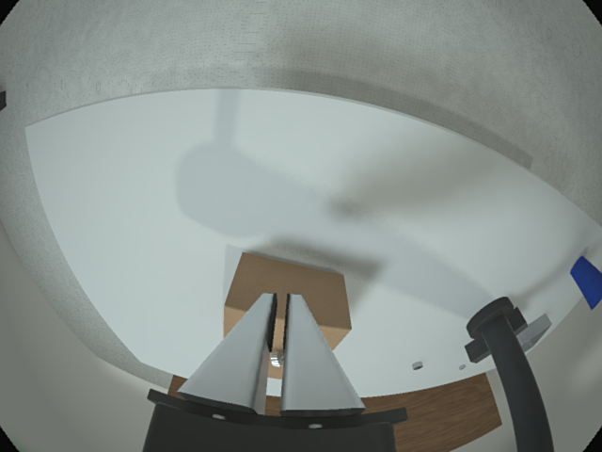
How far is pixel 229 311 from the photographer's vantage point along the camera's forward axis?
14.3 cm

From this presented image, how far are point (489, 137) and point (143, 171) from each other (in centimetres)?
114.5

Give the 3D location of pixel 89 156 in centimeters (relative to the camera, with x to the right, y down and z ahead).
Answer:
(-20.2, -6.6, 13.9)

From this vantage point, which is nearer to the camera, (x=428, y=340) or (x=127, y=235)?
(x=127, y=235)

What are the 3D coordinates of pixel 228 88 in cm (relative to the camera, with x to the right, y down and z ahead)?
(-4.7, -8.9, 12.1)

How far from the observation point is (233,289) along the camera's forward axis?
6.07 inches

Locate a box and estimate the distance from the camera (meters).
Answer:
[282,282], 0.174 meters

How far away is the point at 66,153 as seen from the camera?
0.441ft

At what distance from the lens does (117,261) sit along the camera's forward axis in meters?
0.210

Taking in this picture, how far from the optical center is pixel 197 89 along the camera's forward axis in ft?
0.392

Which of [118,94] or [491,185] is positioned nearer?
[491,185]

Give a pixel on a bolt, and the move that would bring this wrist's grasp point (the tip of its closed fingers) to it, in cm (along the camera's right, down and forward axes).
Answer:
(277, 358), offset (-0.8, 6.8, 4.0)

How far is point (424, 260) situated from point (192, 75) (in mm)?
883

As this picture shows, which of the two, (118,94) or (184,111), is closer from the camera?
(184,111)

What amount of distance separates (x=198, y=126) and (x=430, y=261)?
0.755ft

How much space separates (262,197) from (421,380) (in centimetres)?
58.4

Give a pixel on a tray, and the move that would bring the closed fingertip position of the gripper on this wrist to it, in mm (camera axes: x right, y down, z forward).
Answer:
(530, 331), offset (573, 219, 175)

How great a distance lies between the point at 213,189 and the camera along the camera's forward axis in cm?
16.0

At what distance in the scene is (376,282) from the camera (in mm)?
208

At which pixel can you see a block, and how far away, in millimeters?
[480,346], 285 millimeters

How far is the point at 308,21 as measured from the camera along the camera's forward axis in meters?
0.524
